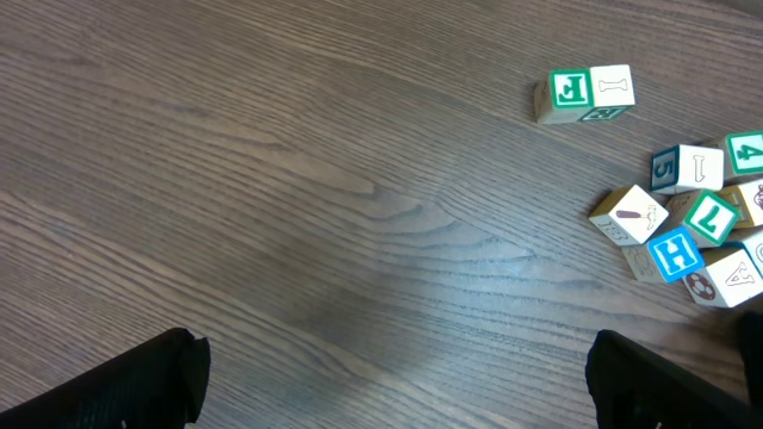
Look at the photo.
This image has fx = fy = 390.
[request] How far should the hand move laterally to line up with the pale wooden cube @ <628, 215>, in cm? Spell it out.
[reply] right by seventeen centimetres
